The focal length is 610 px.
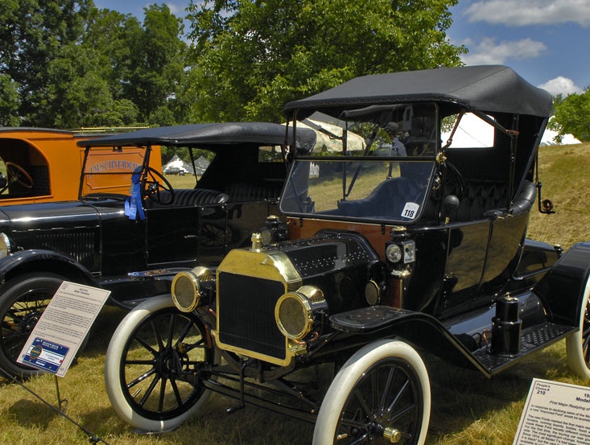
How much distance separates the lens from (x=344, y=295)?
3445mm

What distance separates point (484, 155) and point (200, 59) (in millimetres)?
12140

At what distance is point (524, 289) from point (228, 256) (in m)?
2.65

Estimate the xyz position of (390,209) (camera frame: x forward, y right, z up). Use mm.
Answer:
(3779, 582, 79)

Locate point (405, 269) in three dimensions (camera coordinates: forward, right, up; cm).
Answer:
(348, 62, -27)

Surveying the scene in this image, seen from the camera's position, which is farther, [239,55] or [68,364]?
[239,55]

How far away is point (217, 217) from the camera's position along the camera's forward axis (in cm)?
617

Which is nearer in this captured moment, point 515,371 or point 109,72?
point 515,371

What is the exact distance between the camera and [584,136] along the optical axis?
23458 millimetres

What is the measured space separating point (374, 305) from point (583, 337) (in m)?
2.07

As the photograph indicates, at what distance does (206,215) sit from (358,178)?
8.07ft

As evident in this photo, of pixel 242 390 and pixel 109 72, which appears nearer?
pixel 242 390

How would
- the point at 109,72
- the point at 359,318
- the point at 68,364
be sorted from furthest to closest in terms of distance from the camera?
the point at 109,72
the point at 68,364
the point at 359,318

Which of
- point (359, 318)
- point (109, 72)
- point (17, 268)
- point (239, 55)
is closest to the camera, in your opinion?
point (359, 318)

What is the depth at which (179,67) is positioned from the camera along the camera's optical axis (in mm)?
36177

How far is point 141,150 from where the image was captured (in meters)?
6.48

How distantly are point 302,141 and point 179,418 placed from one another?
2397 millimetres

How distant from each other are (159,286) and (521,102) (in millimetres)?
3487

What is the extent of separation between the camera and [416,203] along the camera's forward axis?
3677 millimetres

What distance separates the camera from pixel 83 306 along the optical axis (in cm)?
379

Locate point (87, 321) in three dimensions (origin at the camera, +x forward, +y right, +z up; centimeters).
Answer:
(371, -128, -61)

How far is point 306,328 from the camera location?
9.70 feet

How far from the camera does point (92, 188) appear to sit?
6677mm
